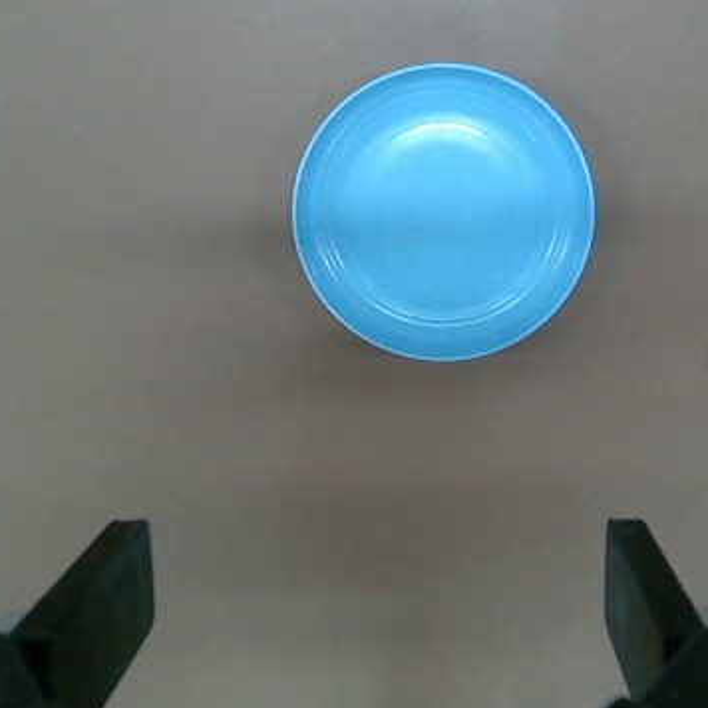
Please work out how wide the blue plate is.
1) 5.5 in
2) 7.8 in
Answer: 2
